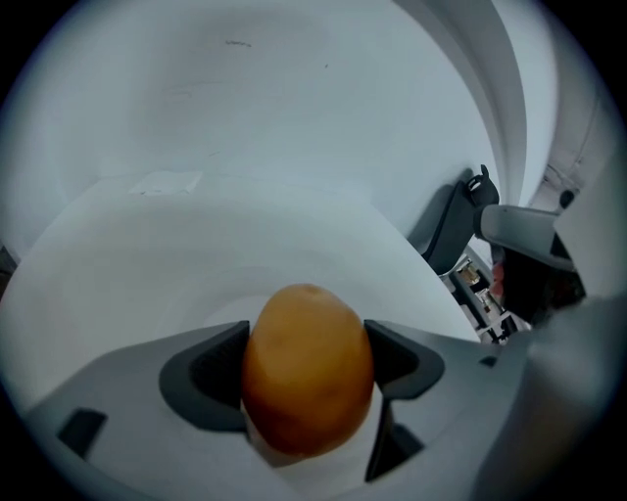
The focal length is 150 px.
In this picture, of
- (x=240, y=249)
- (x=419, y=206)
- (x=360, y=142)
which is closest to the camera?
(x=240, y=249)

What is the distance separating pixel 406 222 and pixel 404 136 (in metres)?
0.382

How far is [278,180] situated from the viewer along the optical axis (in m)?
0.335

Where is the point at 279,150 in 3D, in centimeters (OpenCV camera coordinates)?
(-7.4, -22.2, 28.5)

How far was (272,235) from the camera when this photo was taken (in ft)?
0.673

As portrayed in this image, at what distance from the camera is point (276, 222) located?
0.226m

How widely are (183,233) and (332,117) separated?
0.357 metres

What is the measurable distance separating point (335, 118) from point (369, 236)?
0.896 feet

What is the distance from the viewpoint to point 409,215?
0.573m

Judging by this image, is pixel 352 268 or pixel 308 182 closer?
pixel 352 268

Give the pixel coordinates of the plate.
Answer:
[211, 314]

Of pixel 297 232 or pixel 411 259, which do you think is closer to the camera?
pixel 297 232

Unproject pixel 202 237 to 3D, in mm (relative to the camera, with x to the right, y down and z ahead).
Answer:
(-139, -17, 159)

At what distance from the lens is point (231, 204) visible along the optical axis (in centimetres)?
21.9

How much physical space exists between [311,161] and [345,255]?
248 mm

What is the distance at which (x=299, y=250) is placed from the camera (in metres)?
0.205

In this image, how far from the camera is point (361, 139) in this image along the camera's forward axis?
0.308 meters

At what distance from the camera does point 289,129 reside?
0.847 ft
